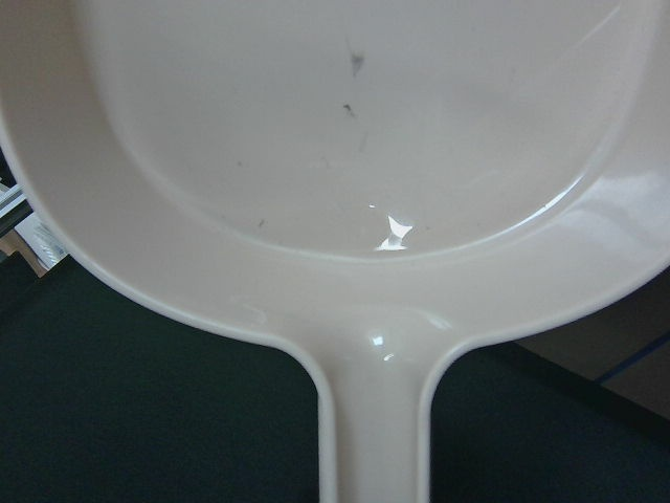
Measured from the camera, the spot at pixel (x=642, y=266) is 0.139m away.
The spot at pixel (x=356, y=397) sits 0.139m from the camera.
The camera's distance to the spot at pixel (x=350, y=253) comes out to 0.172m.
